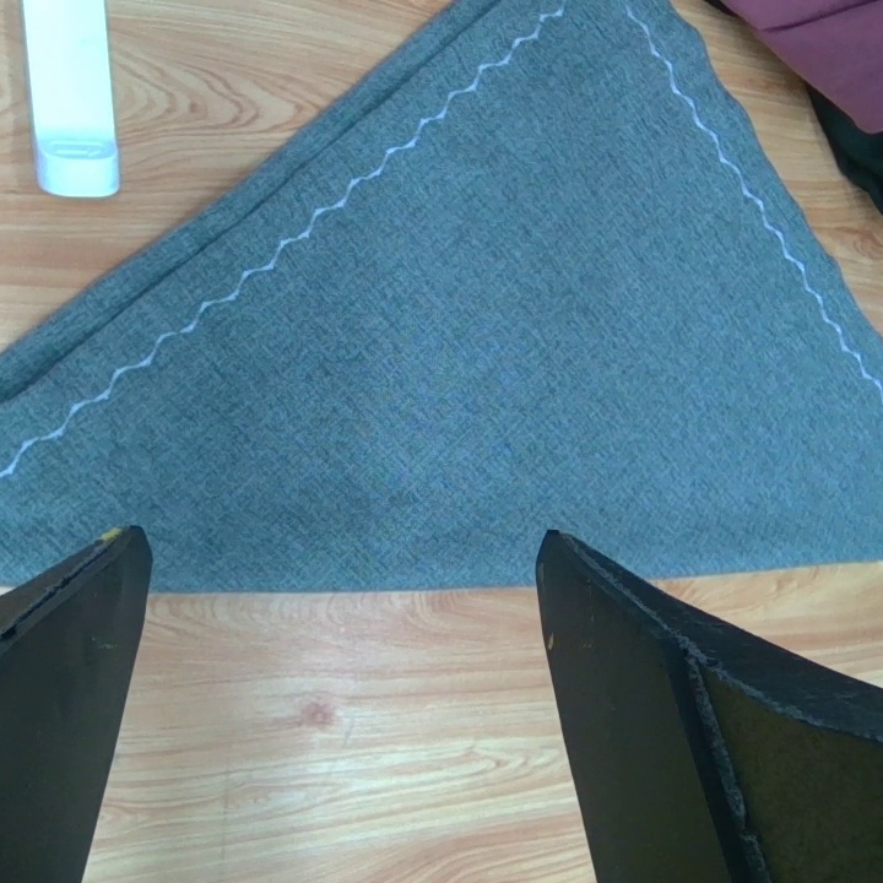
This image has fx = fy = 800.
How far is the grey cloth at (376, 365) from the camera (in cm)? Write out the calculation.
Actual size ≈ 23.0 cm
Opposite edges: (363, 81), (387, 588)
Size in the image = sqrt((387 - 363)^2 + (588 - 81)^2) = 508 px
Distance from the camera = focal length * actual size / size in the image = 800 * 23.0 / 508 = 36.2 cm
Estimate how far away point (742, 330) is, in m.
0.438
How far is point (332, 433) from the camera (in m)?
0.355
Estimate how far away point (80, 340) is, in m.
0.319
